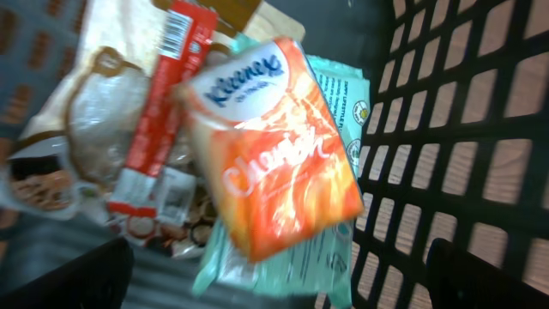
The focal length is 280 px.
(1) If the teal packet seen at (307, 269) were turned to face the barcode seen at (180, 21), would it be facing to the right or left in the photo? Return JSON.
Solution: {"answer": "left"}
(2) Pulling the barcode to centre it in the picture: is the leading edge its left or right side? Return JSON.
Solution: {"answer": "right"}
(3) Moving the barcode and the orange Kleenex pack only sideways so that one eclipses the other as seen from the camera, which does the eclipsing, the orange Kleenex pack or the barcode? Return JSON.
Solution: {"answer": "the orange Kleenex pack"}
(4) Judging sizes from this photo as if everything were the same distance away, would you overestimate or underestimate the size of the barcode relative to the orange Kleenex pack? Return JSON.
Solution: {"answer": "underestimate"}
